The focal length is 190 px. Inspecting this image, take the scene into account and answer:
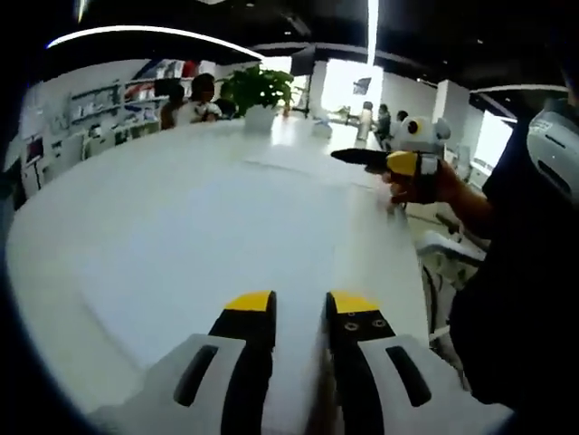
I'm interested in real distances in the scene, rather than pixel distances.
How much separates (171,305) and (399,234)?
0.885ft

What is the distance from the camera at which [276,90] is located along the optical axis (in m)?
0.703

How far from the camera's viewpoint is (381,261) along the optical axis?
188 mm

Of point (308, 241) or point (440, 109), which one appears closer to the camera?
point (308, 241)

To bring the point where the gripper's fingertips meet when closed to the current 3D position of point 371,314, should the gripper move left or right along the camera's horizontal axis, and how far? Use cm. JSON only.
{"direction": "right", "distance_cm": 3.7}

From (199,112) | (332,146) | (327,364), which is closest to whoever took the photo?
(327,364)

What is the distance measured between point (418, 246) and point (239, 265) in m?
0.417

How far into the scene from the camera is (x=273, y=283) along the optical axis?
0.148 meters

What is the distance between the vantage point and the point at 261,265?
163 millimetres

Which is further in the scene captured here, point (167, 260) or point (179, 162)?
point (179, 162)

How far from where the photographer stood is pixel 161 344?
3.10 inches

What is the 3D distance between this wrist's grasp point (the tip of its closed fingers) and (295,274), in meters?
0.035

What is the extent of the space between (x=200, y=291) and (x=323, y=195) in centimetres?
23.1

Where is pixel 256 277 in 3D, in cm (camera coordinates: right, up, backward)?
(-3.5, -5.5, -15.0)

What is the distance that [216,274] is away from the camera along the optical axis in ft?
0.480

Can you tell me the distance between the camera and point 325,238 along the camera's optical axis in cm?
20.8

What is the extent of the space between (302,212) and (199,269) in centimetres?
14.7

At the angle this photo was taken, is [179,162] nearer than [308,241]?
No

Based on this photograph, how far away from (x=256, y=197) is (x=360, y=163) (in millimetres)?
172

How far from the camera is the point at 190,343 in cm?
5.1

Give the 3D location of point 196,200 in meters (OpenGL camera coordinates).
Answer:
(-0.143, 0.016, -0.241)

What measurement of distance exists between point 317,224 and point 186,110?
1698 millimetres

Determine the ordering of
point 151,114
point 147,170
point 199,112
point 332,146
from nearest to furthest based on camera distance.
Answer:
point 147,170 < point 332,146 < point 199,112 < point 151,114

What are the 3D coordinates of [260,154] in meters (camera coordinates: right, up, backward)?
(-0.101, 0.149, -0.477)

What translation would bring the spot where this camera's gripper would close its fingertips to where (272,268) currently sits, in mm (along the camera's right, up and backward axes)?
(-20, 1, -37)

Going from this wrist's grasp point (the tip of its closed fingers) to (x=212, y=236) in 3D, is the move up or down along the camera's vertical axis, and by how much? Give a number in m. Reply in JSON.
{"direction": "up", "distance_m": 0.024}

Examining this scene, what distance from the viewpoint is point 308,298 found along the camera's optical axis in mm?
139
